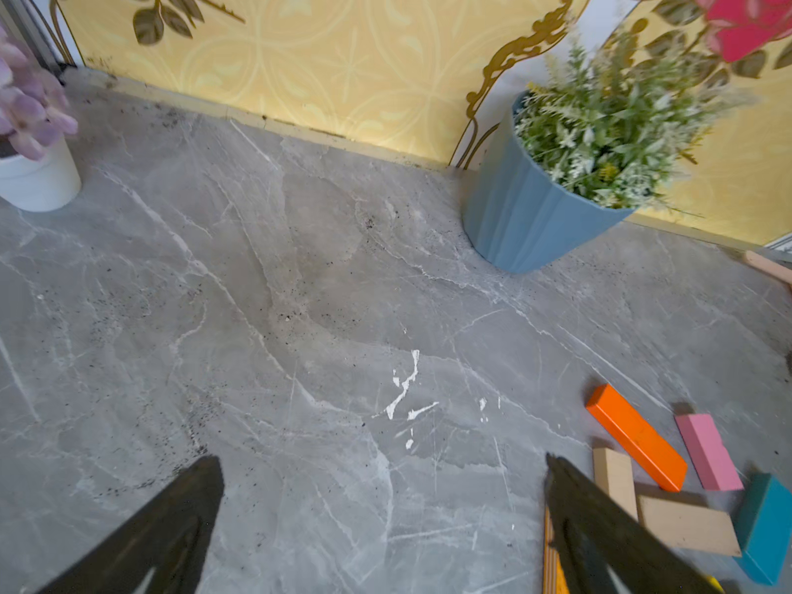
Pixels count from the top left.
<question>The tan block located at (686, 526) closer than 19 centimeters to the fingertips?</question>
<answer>no</answer>
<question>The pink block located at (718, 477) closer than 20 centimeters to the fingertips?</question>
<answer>no</answer>
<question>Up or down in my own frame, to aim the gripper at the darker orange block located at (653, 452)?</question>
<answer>down</answer>
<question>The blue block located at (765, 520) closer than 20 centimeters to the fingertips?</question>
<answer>no</answer>
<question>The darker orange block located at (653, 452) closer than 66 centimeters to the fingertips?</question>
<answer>yes</answer>
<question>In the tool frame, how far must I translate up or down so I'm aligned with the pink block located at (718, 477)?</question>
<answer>19.0 centimeters down</answer>
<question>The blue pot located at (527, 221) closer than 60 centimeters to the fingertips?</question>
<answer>yes</answer>
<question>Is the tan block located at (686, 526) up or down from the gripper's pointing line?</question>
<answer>down</answer>
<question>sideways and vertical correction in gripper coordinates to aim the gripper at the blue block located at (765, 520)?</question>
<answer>33.7 centimeters right / 21.2 centimeters down</answer>
